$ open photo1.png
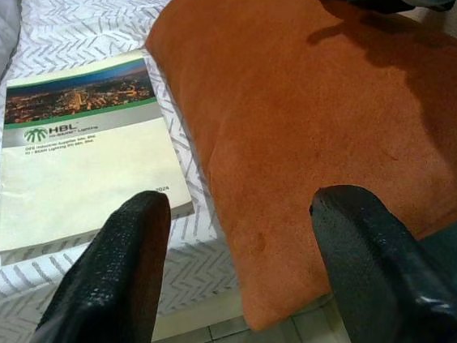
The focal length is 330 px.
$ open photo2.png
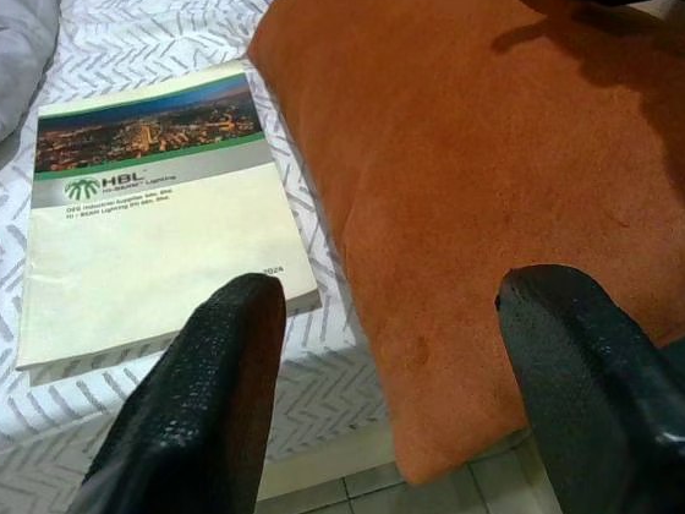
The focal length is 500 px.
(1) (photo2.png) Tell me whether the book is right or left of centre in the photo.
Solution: left
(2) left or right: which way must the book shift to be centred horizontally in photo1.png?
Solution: right
